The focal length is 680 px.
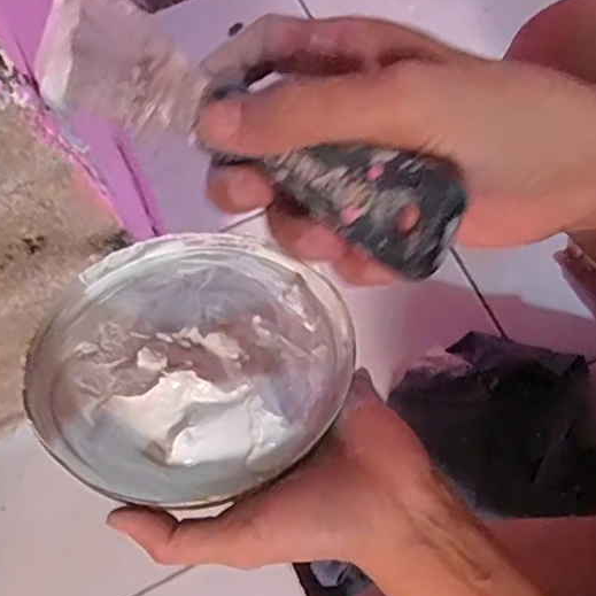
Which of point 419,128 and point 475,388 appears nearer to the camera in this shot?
point 419,128

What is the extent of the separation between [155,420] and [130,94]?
13.6 centimetres

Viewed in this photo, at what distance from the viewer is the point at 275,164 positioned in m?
0.20

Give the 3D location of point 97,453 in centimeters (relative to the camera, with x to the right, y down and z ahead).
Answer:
(-8.6, 6.7, 29.8)

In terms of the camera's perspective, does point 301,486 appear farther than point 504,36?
No

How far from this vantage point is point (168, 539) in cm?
27.4

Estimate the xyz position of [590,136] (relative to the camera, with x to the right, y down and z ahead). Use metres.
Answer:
(0.084, -0.047, 0.194)

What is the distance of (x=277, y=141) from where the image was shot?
196mm

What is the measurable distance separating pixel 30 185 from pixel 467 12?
2.232 feet

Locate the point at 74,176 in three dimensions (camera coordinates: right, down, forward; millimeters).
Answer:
(-106, -58, 330)

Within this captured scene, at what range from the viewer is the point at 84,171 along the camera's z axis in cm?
33.3

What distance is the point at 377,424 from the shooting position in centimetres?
29.6

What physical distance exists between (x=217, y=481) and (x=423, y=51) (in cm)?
18.6

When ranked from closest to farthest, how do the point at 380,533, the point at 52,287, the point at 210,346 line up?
the point at 380,533 → the point at 210,346 → the point at 52,287

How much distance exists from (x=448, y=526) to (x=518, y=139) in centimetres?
17.0

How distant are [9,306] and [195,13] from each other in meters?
0.54

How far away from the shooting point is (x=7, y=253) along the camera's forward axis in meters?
0.36

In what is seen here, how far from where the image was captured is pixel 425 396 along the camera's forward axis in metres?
0.64

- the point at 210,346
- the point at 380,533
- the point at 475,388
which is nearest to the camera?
the point at 380,533

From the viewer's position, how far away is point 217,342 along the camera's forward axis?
316mm

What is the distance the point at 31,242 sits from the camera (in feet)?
1.19

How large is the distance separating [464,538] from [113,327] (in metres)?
0.19

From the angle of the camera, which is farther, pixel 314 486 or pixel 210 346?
pixel 210 346
